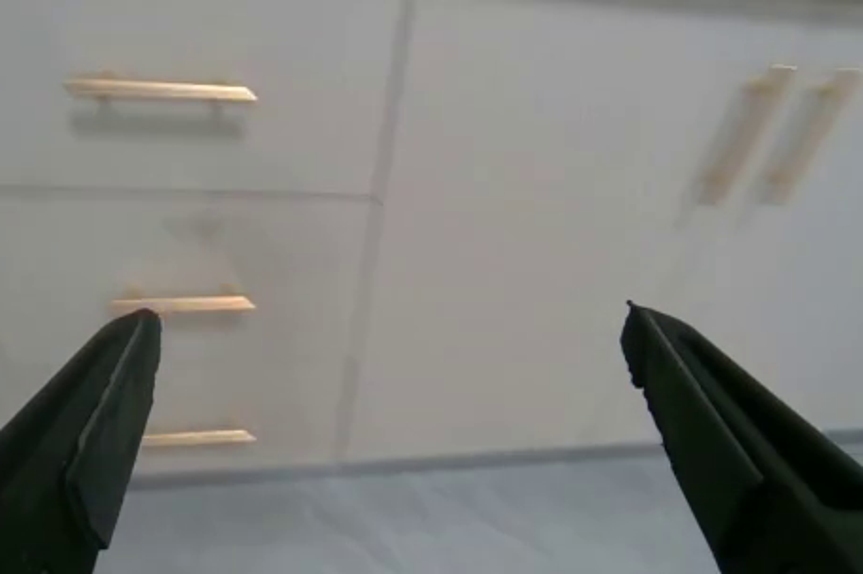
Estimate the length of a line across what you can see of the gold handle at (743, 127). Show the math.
Physical size ≈ 15.4 cm
Edge pixels: (704, 202), (778, 64)
Size in the image = √((778 - 704)² + (202 - 64)²) = 157 px
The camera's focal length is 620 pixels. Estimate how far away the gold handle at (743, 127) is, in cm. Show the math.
Distance from the camera = focal length × physical size / size in the image = 620 × 15.4 / 157 = 60.8 cm
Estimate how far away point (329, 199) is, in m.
0.608
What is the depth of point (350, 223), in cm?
63.2
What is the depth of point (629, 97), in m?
0.593
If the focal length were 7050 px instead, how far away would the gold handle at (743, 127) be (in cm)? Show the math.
Distance from the camera = focal length × physical size / size in the image = 7050 × 15.4 / 157 = 691.5 cm
